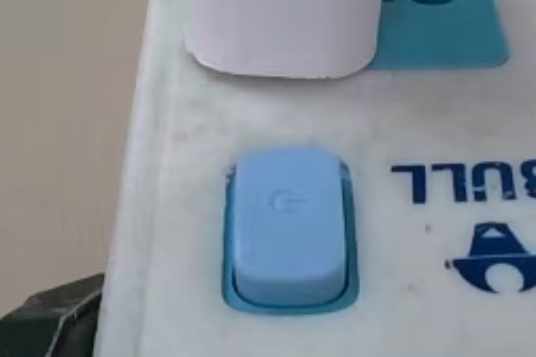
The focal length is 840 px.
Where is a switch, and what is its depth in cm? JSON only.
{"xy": [288, 232], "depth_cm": 7.8}
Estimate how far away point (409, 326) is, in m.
0.075
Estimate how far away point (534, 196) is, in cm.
8.5
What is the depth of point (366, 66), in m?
0.097
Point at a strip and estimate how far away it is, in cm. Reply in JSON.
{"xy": [492, 245], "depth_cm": 8.1}
